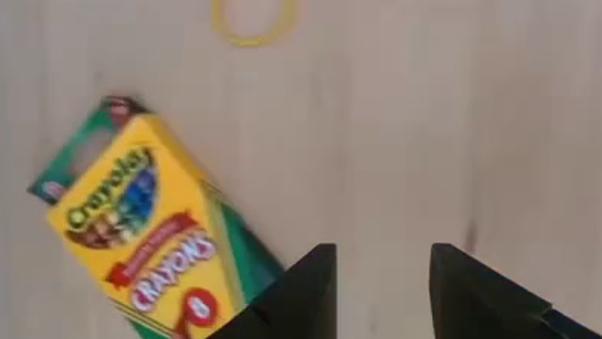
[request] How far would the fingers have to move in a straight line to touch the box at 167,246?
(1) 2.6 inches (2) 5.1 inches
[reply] 2
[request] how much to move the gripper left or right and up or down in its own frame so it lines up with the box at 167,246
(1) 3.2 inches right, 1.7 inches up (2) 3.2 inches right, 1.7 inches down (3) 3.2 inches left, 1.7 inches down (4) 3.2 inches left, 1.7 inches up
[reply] 3
